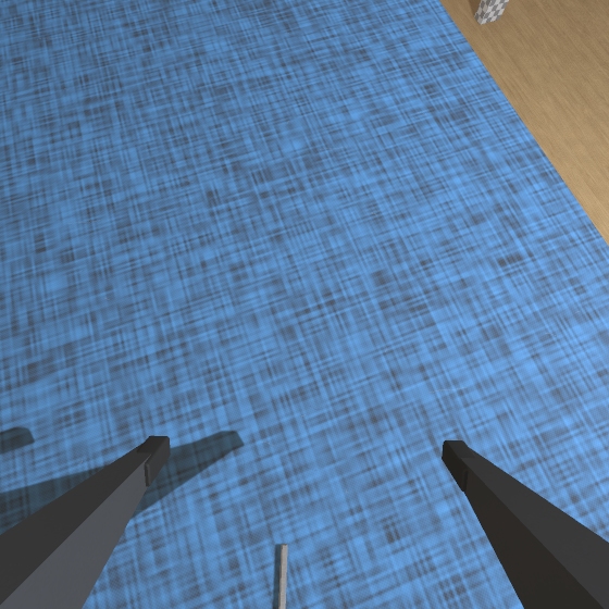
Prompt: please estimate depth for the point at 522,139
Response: 25.1cm

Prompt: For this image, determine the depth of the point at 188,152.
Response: 24.6cm

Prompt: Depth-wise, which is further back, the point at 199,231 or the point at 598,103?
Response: The point at 598,103

